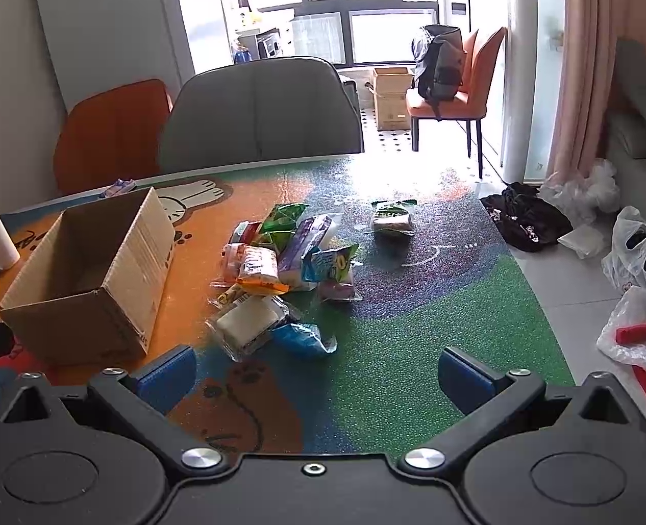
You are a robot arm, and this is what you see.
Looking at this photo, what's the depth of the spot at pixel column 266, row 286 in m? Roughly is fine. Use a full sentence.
The depth of the spot at pixel column 266, row 286 is 0.36 m.
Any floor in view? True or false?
true
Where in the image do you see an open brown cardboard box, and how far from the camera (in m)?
column 89, row 278, 0.47 m
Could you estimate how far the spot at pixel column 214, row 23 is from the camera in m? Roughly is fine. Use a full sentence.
The estimated depth of the spot at pixel column 214, row 23 from the camera is 1.14 m.
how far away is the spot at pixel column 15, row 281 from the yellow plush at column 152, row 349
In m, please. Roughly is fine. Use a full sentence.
I can't find the yellow plush in this picture.
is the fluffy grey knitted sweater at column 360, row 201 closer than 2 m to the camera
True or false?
This photo doesn't show any fluffy grey knitted sweater.
